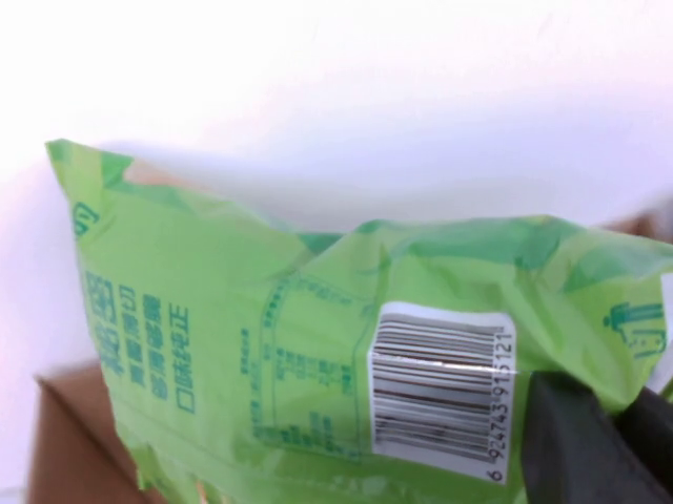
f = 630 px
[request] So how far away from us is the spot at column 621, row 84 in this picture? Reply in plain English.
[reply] Maybe 27.8 cm.
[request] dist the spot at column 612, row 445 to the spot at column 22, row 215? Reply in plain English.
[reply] 25.3 cm
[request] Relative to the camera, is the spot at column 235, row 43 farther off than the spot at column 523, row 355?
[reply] yes
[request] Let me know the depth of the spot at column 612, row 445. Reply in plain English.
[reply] About 8.5 cm.
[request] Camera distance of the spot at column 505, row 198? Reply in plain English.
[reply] Somewhere near 31.4 cm.
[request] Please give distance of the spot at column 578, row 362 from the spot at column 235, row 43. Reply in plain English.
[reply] About 17.6 cm.
